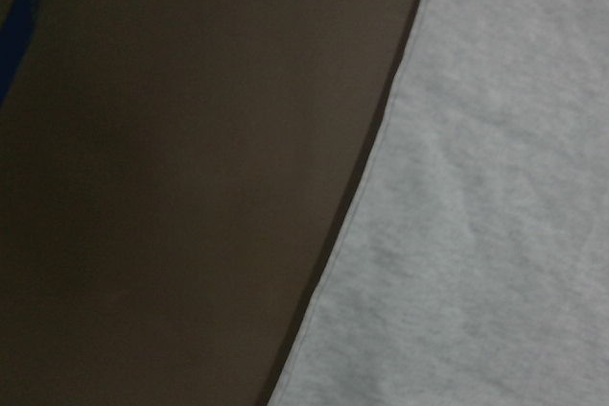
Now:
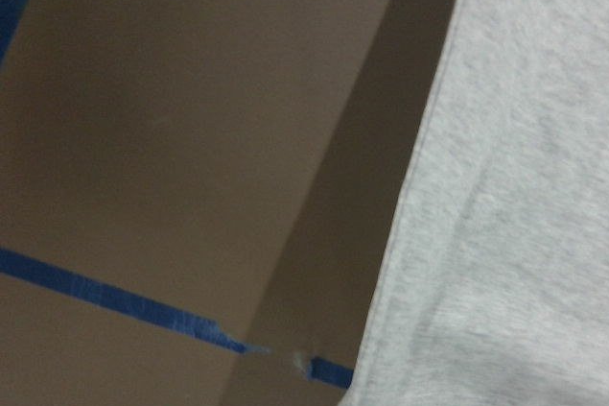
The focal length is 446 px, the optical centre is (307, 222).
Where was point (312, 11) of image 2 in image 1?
[276, 170]
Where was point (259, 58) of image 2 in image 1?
[222, 220]
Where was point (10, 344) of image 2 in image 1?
out of view
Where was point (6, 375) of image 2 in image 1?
out of view
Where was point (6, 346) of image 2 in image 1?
out of view
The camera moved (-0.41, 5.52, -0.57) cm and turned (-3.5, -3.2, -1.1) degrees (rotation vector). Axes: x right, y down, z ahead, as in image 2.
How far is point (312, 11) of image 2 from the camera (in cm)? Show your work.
In image 1: (276, 170)
Lens distortion: small
Without the rotation = (276, 170) rotated by (3.5, 3.2, 1.1) degrees = (302, 142)
Parallax in y = 142 - 11 = 131 px
Pixels from centre = 142 - 222 = -80 px
Depth = (focal length × move down - pixels from centre × move ahead) / parallax = (446 × 5.52 - (-80) × (-0.57)) / 131 = (2461.92 - 45.6) / 131 = 2416.32 / 131 = 18.4 cm
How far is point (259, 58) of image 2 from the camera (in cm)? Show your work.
In image 1: (222, 220)
Lens distortion: small
Without the rotation = (222, 220) rotated by (3.5, 3.2, 1.1) degrees = (248, 191)
Parallax in y = 191 - 58 = 133 px
Pixels from centre = 191 - 222 = -31 px
Depth = (focal length × move down - pixels from centre × move ahead) / parallax = (446 × 5.52 - (-31) × (-0.57)) / 133 = (2461.92 - 17.67) / 133 = 2444.25 / 133 = 18.4 cm
